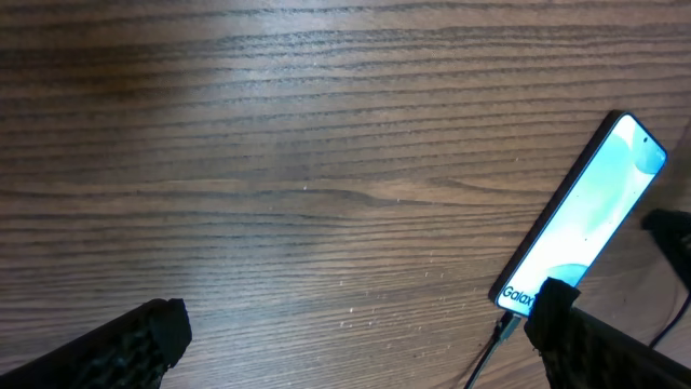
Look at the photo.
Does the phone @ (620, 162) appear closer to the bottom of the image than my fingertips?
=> No.
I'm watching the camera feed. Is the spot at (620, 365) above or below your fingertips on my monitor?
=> Below.
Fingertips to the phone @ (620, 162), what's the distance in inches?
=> About 9.7 inches.
